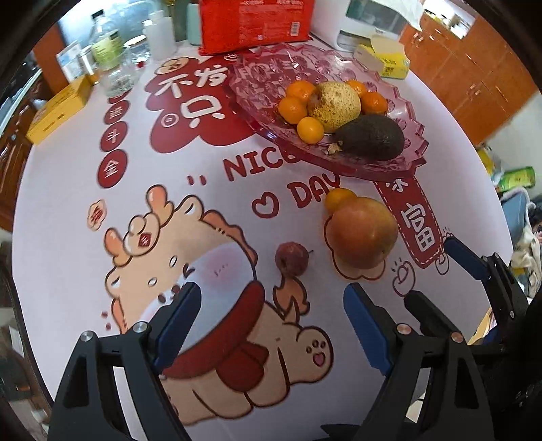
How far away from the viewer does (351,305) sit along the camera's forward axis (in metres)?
0.103

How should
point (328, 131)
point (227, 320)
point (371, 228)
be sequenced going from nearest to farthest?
point (371, 228) < point (227, 320) < point (328, 131)

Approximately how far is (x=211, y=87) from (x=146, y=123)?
12.1 centimetres

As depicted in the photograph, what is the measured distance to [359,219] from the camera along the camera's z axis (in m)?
0.165

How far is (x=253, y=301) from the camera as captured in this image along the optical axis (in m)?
0.192

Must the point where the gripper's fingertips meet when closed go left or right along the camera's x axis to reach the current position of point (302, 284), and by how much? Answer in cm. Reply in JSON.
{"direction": "right", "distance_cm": 3.3}

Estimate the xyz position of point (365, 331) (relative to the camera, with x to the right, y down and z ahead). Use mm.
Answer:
(45, 47, 82)

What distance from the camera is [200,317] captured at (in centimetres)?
18.2

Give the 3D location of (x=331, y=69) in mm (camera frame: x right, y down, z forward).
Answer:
(105, -272, 263)

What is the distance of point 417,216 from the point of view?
0.246 metres

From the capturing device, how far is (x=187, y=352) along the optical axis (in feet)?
0.554

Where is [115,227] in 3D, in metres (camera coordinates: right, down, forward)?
(-0.180, -0.003, 0.195)

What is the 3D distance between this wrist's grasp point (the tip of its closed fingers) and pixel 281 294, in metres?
0.074

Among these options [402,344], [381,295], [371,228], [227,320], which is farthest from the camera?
[381,295]

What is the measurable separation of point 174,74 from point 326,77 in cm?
28.0

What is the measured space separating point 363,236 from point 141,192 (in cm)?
24.1

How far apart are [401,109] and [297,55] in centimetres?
18.5

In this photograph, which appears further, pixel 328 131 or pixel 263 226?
pixel 328 131

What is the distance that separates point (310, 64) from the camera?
260 millimetres

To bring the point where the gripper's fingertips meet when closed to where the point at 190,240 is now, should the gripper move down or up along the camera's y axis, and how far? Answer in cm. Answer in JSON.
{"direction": "up", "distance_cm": 2.4}

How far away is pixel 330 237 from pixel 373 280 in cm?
7.2

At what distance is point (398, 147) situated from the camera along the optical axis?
0.617 ft

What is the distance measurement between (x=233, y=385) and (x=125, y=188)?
25.5 centimetres

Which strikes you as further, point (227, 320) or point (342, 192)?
point (342, 192)

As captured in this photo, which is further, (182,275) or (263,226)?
(263,226)

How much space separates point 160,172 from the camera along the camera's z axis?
0.221 meters

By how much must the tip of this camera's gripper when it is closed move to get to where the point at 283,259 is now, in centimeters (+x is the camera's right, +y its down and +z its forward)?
(1.2, -0.9, 5.4)
